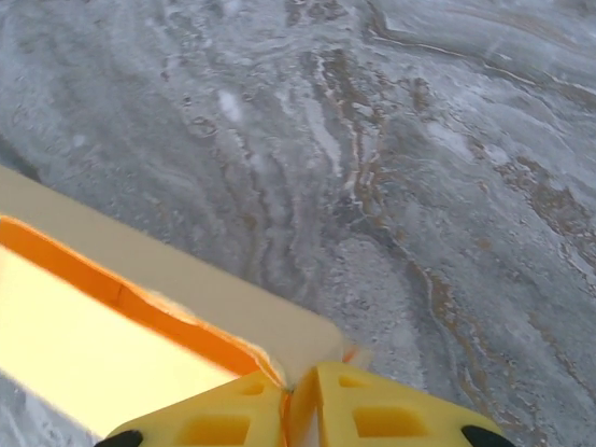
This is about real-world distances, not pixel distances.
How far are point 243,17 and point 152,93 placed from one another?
102mm

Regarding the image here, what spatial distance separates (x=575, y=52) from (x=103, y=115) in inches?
13.87

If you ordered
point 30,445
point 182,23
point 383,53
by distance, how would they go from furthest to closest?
point 182,23 → point 383,53 → point 30,445

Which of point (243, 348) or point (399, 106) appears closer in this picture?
point (243, 348)

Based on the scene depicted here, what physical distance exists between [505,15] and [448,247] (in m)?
0.207

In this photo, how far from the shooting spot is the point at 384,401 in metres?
0.071

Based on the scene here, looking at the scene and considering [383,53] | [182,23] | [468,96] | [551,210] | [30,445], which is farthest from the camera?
[182,23]

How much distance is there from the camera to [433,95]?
298mm

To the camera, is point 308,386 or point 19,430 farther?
point 19,430

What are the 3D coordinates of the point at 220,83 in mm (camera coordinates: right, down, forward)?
(-60, -107, 321)

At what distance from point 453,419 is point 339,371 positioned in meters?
0.025

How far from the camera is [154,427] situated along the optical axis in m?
0.065

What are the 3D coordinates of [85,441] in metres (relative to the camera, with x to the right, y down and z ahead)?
(-0.112, 0.114, 0.218)

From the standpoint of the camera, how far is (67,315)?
13.3cm

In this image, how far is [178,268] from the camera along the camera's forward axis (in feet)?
0.381

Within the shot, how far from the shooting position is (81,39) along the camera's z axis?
358 mm

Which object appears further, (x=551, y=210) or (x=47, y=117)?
(x=47, y=117)

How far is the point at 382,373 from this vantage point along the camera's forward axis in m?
0.221

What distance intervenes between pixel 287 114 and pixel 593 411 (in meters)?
0.248

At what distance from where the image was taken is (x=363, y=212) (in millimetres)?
263

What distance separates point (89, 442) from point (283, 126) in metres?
0.223

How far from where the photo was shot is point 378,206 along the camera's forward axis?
26.4 cm

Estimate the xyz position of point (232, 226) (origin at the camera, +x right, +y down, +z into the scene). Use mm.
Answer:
(-41, 2, 266)
